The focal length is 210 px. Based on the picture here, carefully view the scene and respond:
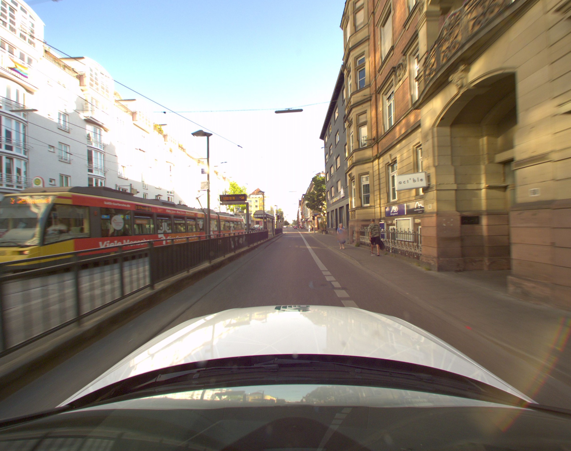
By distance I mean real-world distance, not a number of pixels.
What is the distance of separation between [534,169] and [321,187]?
38.8 metres

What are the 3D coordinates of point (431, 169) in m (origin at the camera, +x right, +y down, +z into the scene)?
(4.62, -1.78, 6.97)

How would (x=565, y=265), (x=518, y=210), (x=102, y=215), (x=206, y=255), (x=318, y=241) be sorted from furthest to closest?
(x=318, y=241) → (x=102, y=215) → (x=206, y=255) → (x=518, y=210) → (x=565, y=265)

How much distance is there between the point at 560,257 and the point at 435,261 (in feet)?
10.5

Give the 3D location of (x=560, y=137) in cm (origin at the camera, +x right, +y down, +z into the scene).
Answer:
(459, -146, 362)

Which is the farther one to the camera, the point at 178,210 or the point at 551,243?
the point at 178,210

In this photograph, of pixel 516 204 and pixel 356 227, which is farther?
pixel 356 227

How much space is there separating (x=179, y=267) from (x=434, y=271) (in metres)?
7.24

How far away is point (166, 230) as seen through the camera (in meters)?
13.4

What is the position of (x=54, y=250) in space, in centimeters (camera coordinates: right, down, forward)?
(-818, 88, 742)

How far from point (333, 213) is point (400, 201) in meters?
18.9

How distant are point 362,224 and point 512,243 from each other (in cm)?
981

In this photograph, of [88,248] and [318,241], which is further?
[318,241]

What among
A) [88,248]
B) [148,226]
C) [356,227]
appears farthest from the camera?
[356,227]

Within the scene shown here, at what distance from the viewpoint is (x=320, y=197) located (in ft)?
140

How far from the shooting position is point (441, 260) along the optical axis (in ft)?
21.7

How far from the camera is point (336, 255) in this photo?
36.1 ft

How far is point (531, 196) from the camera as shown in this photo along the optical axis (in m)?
4.10

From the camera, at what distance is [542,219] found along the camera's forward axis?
12.7ft

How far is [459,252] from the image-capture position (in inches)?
263

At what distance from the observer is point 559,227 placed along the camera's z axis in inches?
142

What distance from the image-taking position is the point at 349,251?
11524 mm

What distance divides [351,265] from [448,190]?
4082 millimetres
